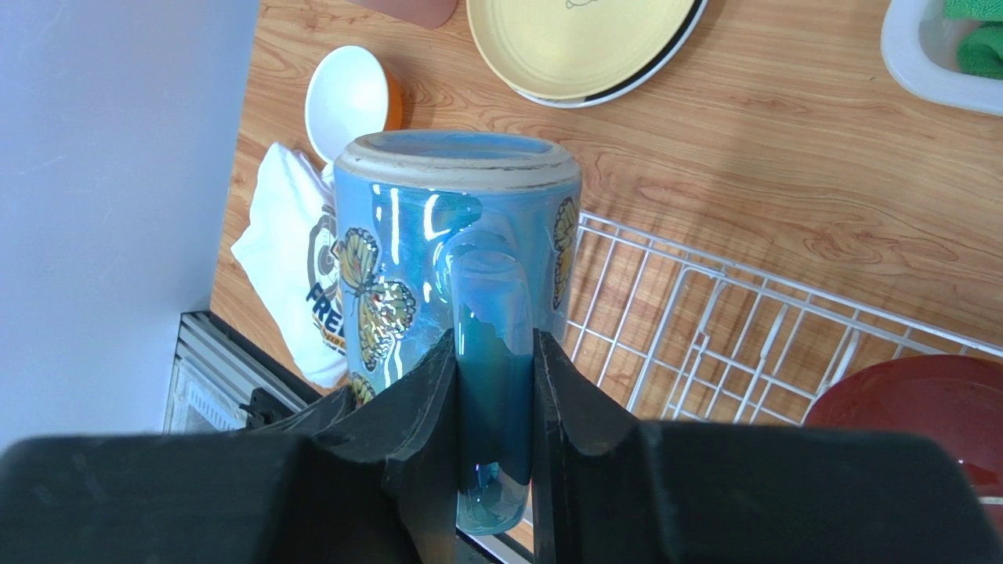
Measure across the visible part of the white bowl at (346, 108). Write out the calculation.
True size ≈ 10.0 cm
Opposite edges: (306, 123), (385, 72)
Apparent size = √((385 − 306)² + (123 − 72)²) = 94 px
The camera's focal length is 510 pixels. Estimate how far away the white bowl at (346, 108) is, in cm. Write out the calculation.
Distance from the camera = focal length × true size / apparent size = 510 × 10.0 / 94 = 54.3 cm
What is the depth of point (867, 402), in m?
0.249
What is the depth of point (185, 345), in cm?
79.9
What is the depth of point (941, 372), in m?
0.237
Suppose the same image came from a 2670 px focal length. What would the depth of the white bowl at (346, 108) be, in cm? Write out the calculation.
Distance from the camera = focal length × true size / apparent size = 2670 × 10.0 / 94 = 284.0 cm
